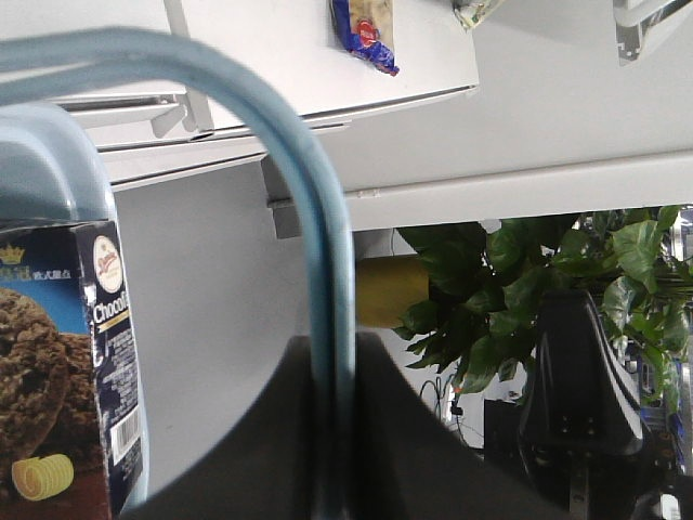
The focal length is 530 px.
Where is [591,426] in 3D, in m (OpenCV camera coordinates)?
(0.119, 0.087, 0.249)

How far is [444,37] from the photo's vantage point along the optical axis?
0.97 m

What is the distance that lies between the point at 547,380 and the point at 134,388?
0.636 feet

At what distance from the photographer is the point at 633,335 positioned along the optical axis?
156.7 centimetres

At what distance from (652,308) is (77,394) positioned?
5.315ft

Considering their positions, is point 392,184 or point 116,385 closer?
point 116,385

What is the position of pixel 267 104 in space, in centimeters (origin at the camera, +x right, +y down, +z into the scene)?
(-1.1, -2.1, 8.7)

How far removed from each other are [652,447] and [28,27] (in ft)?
1.29

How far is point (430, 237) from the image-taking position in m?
1.74

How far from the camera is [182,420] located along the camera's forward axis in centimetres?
126.3

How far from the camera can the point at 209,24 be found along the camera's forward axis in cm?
44.8

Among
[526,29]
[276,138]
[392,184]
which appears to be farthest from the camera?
[392,184]

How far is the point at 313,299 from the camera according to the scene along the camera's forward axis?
0.315ft

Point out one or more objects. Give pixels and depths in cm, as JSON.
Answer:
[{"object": "green plant", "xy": [520, 282], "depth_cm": 151.1}]

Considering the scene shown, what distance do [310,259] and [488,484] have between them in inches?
1.86

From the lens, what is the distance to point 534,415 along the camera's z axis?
0.850 feet

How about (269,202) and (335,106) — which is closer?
(335,106)

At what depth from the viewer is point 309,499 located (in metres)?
0.06
